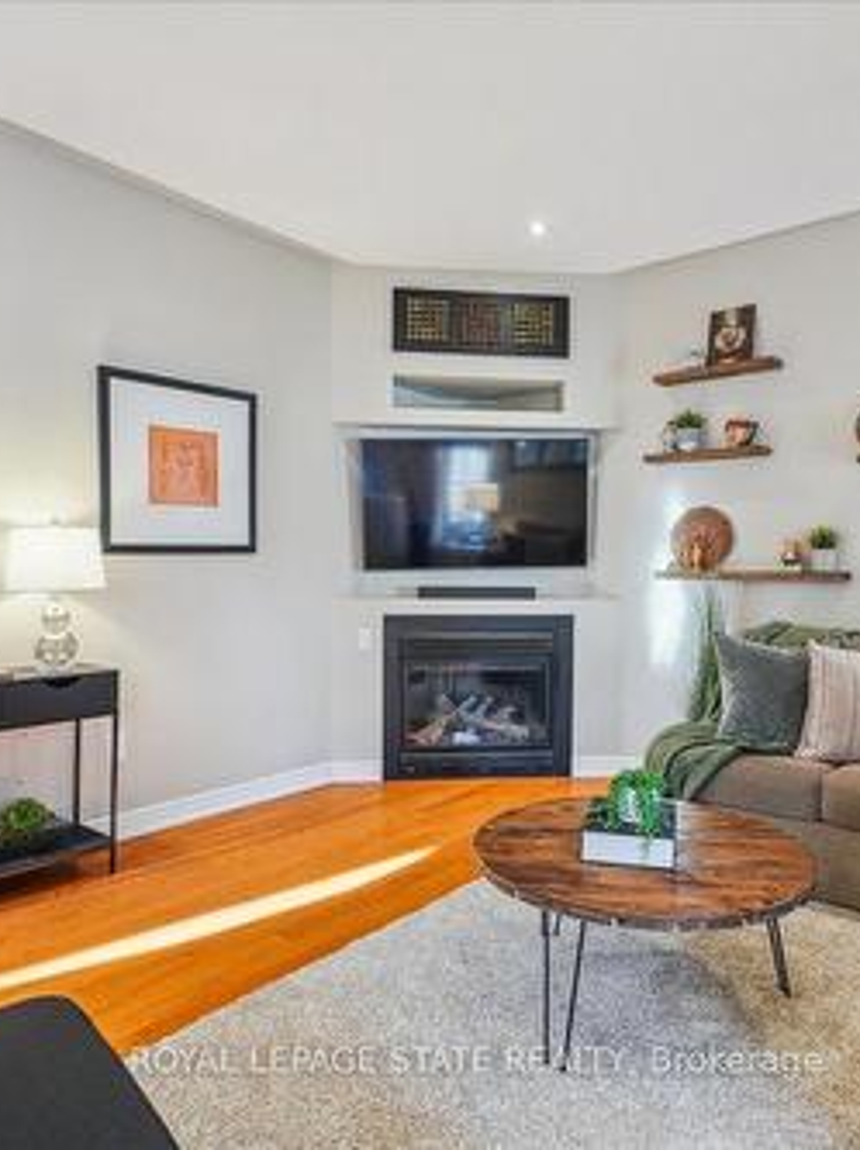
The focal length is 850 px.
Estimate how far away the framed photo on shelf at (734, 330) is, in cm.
439.1
